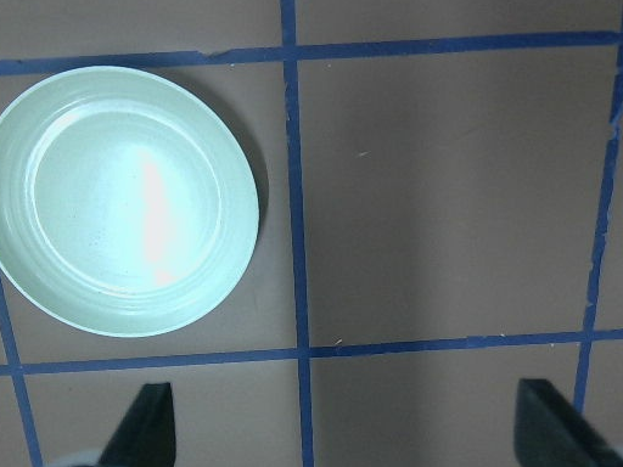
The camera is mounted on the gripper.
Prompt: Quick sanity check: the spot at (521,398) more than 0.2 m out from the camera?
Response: no

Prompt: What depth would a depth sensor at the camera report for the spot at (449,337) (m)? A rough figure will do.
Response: 0.48

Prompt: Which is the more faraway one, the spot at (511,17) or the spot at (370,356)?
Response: spot at (370,356)

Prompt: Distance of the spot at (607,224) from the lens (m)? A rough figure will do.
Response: 0.45

